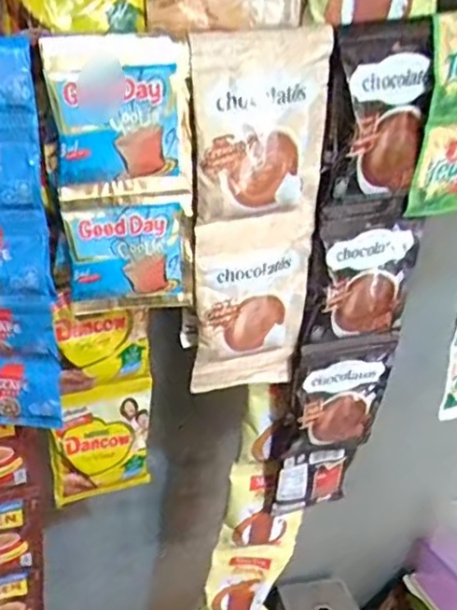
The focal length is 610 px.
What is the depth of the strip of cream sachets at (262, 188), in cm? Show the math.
Edges: (262, 29), (262, 383)
True span ≈ 25.7 cm
Span in the image = 383 − 29 = 354 px
Depth = focal length × true span ÷ span in the image = 610 × 25.7 ÷ 354 = 44.3 cm
